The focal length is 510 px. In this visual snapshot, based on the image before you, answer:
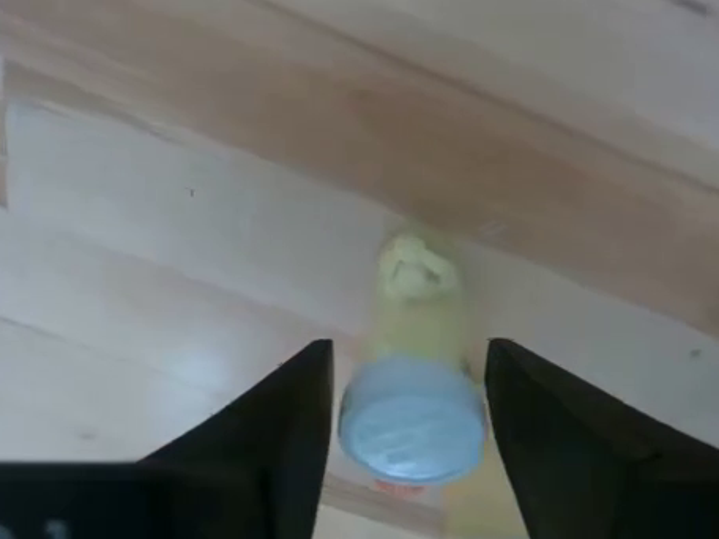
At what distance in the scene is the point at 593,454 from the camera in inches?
2.71

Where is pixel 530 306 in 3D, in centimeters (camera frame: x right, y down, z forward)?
(4.9, 1.1, 14.7)

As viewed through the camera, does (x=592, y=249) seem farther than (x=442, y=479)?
Yes

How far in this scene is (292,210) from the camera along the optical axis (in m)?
0.139

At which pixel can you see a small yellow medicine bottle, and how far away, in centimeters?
(413, 325), 11.9 centimeters

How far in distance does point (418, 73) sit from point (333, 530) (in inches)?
7.45

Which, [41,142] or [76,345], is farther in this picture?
[76,345]

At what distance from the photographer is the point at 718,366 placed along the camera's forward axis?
15.1 centimetres

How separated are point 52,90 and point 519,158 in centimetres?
11.8

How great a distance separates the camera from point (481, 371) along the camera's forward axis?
0.162 metres

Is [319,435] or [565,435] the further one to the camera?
[319,435]

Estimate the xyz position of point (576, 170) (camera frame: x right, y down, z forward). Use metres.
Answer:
(0.053, -0.024, 0.125)

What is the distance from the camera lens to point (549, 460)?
8.2 centimetres

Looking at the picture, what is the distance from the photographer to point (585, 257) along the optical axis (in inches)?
5.38

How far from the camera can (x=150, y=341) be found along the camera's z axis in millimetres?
171

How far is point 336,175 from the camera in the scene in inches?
5.21

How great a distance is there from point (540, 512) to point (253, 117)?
0.348ft

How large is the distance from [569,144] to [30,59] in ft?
0.436
